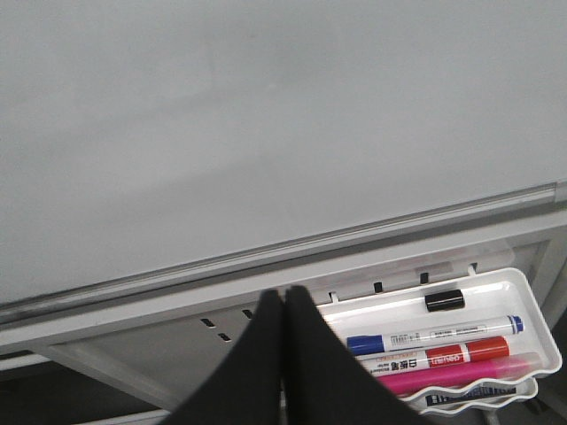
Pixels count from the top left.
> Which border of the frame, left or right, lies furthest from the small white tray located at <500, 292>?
left
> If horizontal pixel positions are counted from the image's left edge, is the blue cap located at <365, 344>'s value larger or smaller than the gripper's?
larger
